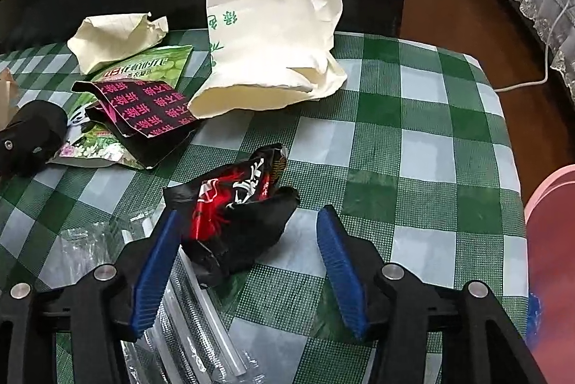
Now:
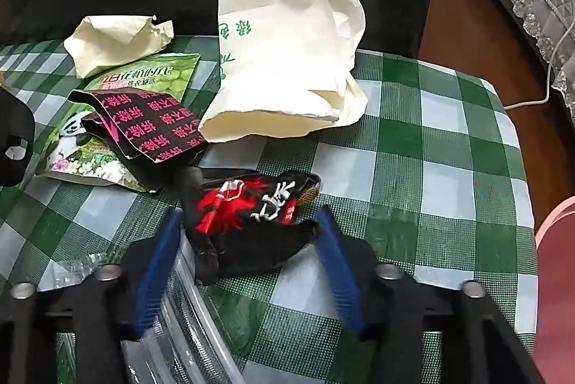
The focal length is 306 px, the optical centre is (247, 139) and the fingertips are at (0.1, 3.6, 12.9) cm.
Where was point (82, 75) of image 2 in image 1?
[85, 72]
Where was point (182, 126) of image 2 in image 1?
[175, 107]
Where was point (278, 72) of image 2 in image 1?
[261, 55]
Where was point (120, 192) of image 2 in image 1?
[121, 171]
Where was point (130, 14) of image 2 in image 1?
[126, 12]
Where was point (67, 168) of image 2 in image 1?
[73, 153]
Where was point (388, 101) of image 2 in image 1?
[368, 77]
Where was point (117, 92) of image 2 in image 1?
[115, 81]
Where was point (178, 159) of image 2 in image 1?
[170, 138]
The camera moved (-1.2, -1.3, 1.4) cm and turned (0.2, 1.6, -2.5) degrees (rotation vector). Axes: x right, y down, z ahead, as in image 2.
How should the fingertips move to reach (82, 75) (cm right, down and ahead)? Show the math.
Match in image 1: (85, 72)
Lens distortion: too large to triangulate
Depth ≈ 22.8 cm
Right of the camera ≈ -14.0 cm
Down from the camera ≈ -5.4 cm
From the fingertips = (right, down, depth) - fingertips = (-14.0, -5.4, 22.8) - (0.1, 3.6, 12.9) = (-14.1, -9.0, 9.9) cm
Would closing now pinch that exact spot? no
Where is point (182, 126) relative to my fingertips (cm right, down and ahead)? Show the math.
Match in image 1: (175, 107)
Lens distortion: small
Without the rotation = (175, 107) rotated by (-0.2, -1.6, 2.5) degrees = (167, 105)
Disparity in y = 105 - 126 = -21 px
Pixels from centre = 105 - 139 = -34 px
Depth = (focal length · move down - pixels from centre · move ahead) / disparity = (306 · (-1.3) - (-34) · 1.4) / (-21) = (-397.8 - (-47.6)) / (-21) = -350.2 / (-21) = 16.7 cm
Right of the camera = (x - centre x) · depth / focal length = (182 - 247) · 16.7 / 306 = -3.5 cm
Down from the camera = (y - centre y) · depth / focal length = (126 - 139) · 16.7 / 306 = -0.7 cm
From the fingertips = (right, down, depth) - fingertips = (-3.5, -0.7, 16.7) - (0.1, 3.6, 12.9) = (-3.6, -4.3, 3.8) cm
Would closing now pinch that exact spot? no
